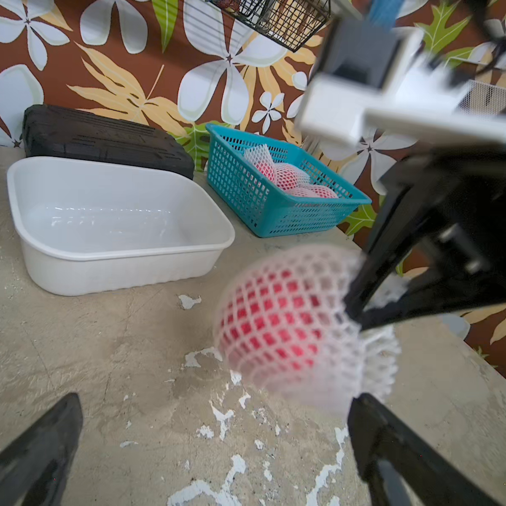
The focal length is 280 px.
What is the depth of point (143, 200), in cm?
42.3
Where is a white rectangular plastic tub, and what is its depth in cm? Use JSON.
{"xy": [114, 227], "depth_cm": 38.4}
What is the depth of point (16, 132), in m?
0.46
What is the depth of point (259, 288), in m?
0.18
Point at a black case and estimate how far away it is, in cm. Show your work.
Pixel: (64, 132)
Edges: (23, 128), (184, 151)
Size in the image = √((184 - 23)² + (151 - 128)²) = 163 px
True size ≈ 23.7 cm
Distance from the camera = focal length × true size / size in the image = 280 × 23.7 / 163 = 40.7 cm
